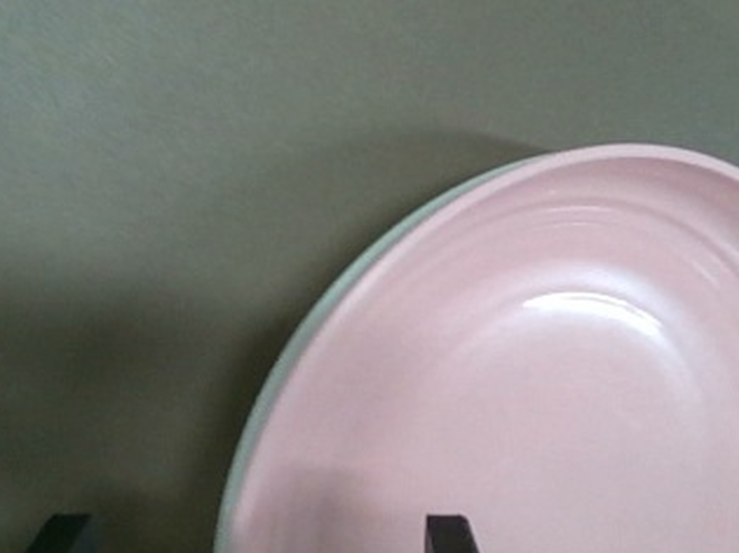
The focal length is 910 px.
Q: In this image, which is closer: the surface at (10,115) or the plate at (590,441)? Reply in plain English.
A: Of the surface at (10,115) and the plate at (590,441), the shallower in depth is the surface at (10,115).
Q: Which is the far one, the surface at (118,221) or the surface at (536,378)? Reply in plain English.
A: Of the surface at (118,221) and the surface at (536,378), the camera is farther from the surface at (536,378).
Q: Given 11 centimetres, is the surface at (38,174) nearer the camera than that? Answer yes or no.
A: no
Q: depth of the surface at (507,223)
Reply in plain English.
A: From the viewpoint of this photo, the surface at (507,223) is 22.1 centimetres away.
Q: Range to the surface at (247,165)? Reply in plain English.
A: The surface at (247,165) appears at a camera distance of 21.3 centimetres.
Q: Depth estimate for the surface at (102,308), please. Reply in plain English.
A: The camera sees the surface at (102,308) at a depth of 20.4 centimetres.
